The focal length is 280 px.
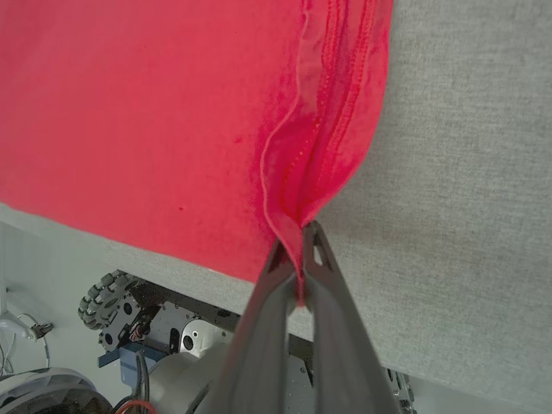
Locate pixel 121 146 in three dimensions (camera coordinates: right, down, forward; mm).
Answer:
(-114, -45, 213)

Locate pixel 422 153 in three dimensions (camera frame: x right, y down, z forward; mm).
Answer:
(76, -27, 142)

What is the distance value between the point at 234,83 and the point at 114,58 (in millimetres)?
99

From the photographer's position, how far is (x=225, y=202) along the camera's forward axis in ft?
0.634

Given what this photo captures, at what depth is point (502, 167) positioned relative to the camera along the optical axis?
0.129 m

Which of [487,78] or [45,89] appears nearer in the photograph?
[487,78]

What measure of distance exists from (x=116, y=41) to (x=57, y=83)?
2.76 inches

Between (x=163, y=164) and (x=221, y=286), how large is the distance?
95 mm

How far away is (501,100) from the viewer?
0.414ft

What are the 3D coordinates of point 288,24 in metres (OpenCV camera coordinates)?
(0.007, -0.103, 0.158)

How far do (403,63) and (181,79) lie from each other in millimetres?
138

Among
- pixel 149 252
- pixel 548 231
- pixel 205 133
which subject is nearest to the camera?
pixel 548 231

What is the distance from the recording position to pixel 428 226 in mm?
143

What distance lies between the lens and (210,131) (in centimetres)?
18.8

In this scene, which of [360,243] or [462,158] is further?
[360,243]

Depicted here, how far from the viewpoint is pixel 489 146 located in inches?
5.12

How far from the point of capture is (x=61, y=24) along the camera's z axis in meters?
0.221

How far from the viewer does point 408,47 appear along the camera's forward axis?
5.53 inches

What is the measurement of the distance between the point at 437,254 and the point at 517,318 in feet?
0.161

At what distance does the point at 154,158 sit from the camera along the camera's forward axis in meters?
0.206

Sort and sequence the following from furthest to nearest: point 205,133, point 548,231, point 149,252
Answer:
point 149,252, point 205,133, point 548,231

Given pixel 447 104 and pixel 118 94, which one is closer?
pixel 447 104
